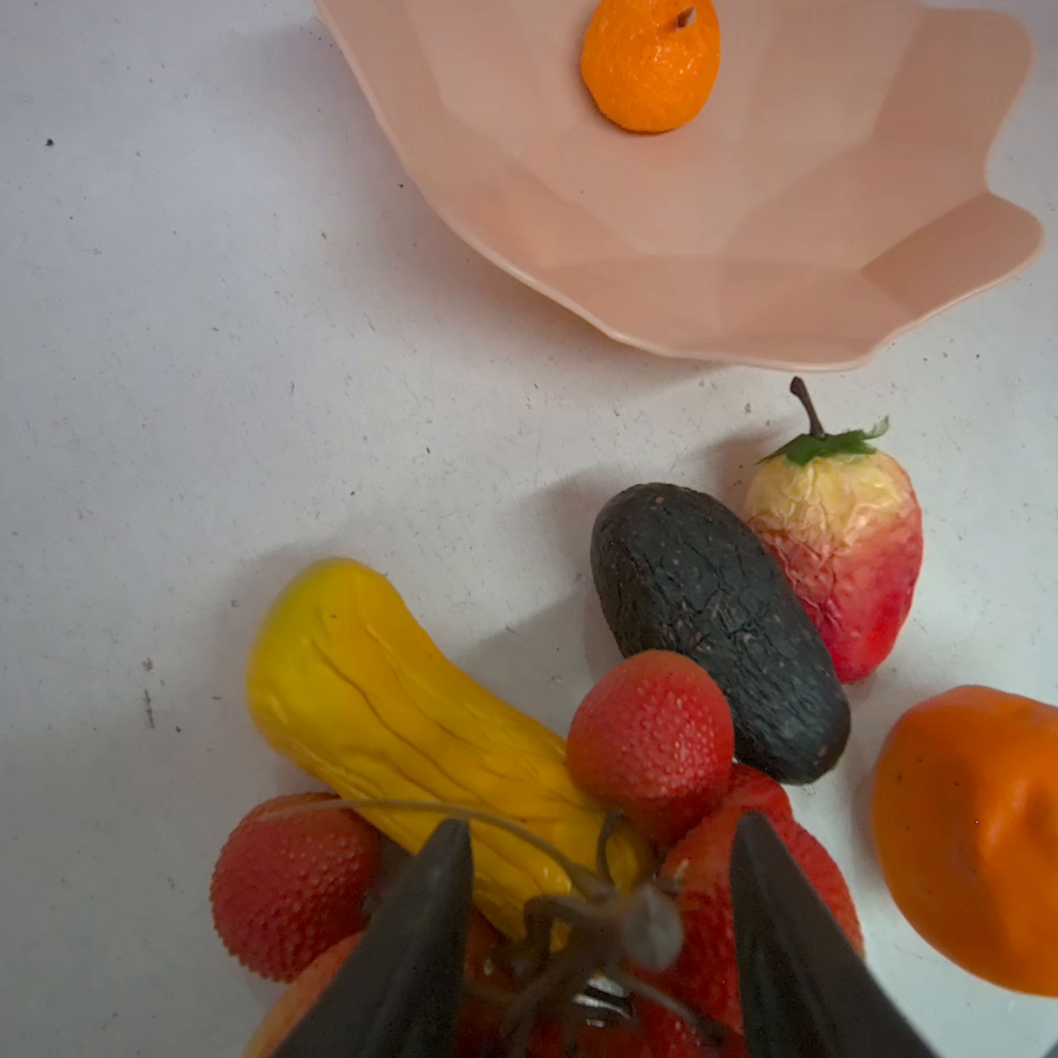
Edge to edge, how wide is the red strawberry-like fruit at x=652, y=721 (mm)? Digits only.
36

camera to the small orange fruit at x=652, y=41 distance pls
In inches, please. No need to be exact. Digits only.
9

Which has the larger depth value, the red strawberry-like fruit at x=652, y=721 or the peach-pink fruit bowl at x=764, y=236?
peach-pink fruit bowl

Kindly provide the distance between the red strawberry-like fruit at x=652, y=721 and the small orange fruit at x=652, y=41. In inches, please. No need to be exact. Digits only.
9

